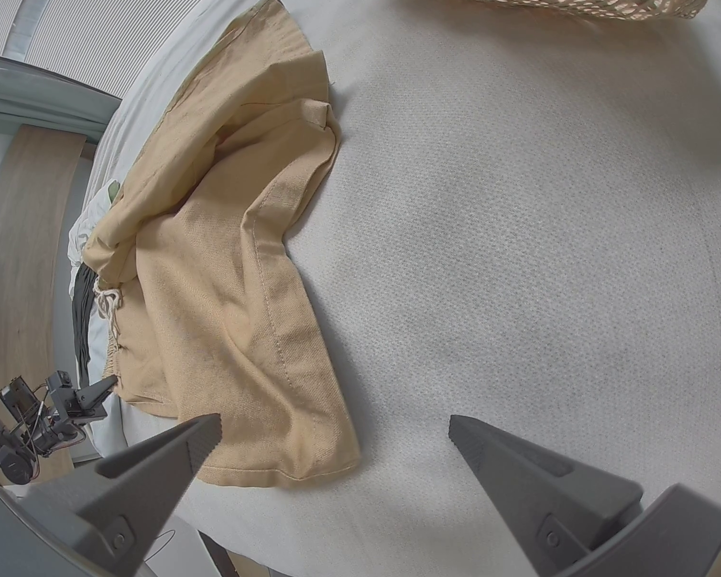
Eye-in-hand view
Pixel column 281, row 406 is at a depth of 10.3cm.
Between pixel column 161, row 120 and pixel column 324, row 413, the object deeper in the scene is pixel column 161, row 120.
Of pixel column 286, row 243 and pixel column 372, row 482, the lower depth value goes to pixel column 372, row 482.
